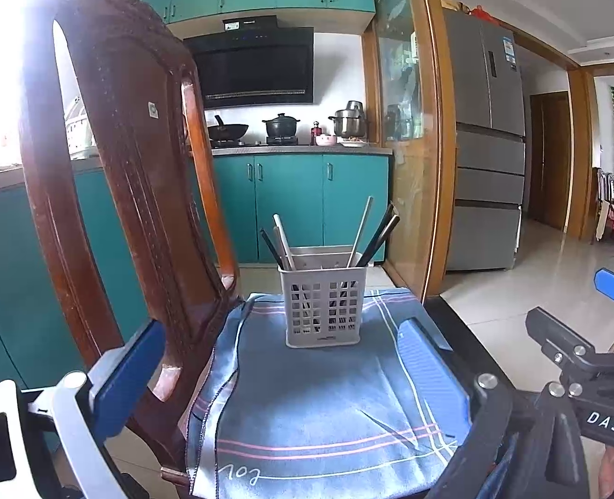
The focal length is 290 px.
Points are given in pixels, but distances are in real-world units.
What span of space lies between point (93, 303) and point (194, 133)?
1.254 feet

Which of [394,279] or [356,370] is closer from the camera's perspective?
[356,370]

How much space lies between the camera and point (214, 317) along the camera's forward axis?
42.0cm

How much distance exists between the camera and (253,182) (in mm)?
1650

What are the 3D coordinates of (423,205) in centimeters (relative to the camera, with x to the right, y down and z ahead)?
(56.1, -20.5, 128.3)

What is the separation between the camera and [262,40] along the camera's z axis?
4.900 ft

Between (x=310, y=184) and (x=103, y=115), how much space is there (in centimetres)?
150.4

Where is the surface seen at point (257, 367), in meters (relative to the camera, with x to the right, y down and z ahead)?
(-0.077, 0.191, 0.428)

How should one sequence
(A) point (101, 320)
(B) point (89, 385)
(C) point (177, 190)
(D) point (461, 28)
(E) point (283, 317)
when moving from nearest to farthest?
(B) point (89, 385)
(A) point (101, 320)
(C) point (177, 190)
(E) point (283, 317)
(D) point (461, 28)

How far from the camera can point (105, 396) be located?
0.062 meters

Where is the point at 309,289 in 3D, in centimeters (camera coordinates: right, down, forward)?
(0.4, 6.3, 45.3)

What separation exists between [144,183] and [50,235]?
15.6cm

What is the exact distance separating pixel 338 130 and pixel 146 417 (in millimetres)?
2026

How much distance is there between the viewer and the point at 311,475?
250 mm

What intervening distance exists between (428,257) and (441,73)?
869mm

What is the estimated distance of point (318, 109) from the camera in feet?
6.437

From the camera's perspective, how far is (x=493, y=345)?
1.057 metres

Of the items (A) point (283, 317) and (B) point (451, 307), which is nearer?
(A) point (283, 317)

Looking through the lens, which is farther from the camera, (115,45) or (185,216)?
(185,216)

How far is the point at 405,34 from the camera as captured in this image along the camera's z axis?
1172 millimetres

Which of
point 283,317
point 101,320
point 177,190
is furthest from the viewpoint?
point 283,317

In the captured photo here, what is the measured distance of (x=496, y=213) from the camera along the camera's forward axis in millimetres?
1623

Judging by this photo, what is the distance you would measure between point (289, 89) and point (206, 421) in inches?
79.91
